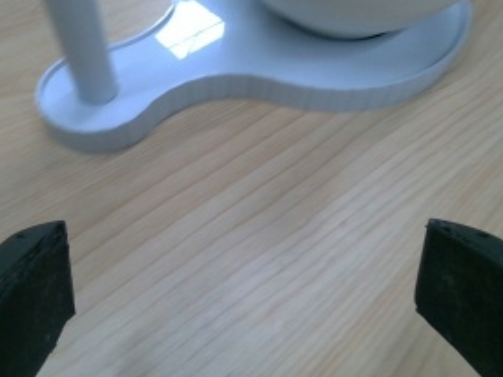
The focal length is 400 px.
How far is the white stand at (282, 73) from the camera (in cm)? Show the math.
Real span ~ 20.1 cm
Edges: (46, 73), (441, 73)
Apparent span = 441 - 46 = 395 px
Depth = focal length * real span / apparent span = 400 * 20.1 / 395 = 20.4 cm
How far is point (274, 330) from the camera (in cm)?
14.7
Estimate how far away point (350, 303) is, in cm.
15.2
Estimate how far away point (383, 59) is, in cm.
20.2
